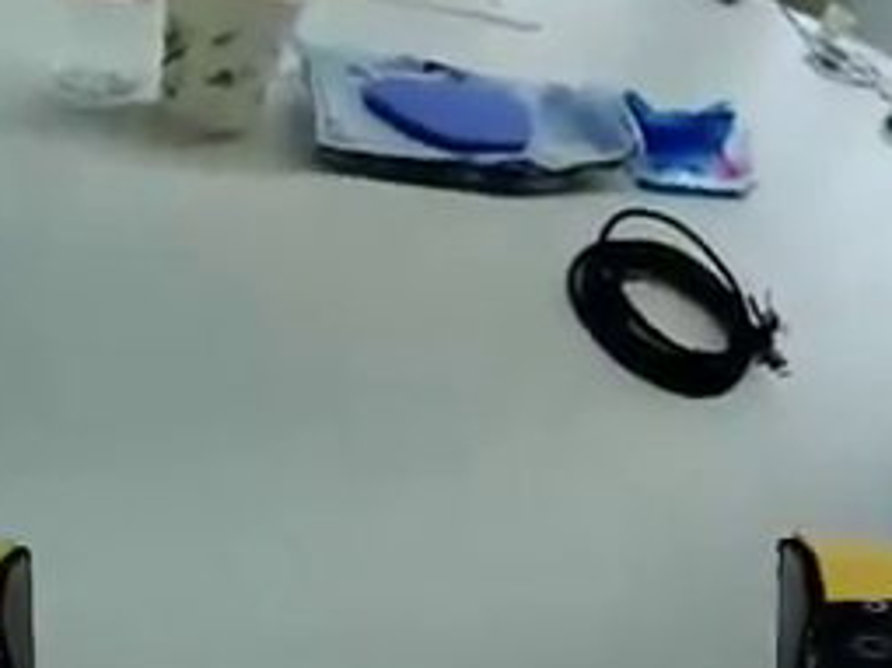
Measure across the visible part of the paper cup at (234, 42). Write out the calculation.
Actual size: about 5.7 cm
Opposite edges: (168, 31), (286, 51)
Size in pixels = sqrt((286 - 168)^2 + (51 - 31)^2) = 120 px
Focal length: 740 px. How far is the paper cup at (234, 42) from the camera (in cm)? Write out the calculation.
Depth = focal length * actual size / size in pixels = 740 * 5.7 / 120 = 35.1 cm
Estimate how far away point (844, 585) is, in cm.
8.4
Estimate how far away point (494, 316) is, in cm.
32.3
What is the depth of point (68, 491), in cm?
19.9
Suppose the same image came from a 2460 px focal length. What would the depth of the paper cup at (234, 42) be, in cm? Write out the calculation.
Depth = focal length * actual size / size in pixels = 2460 * 5.7 / 120 = 116.8 cm
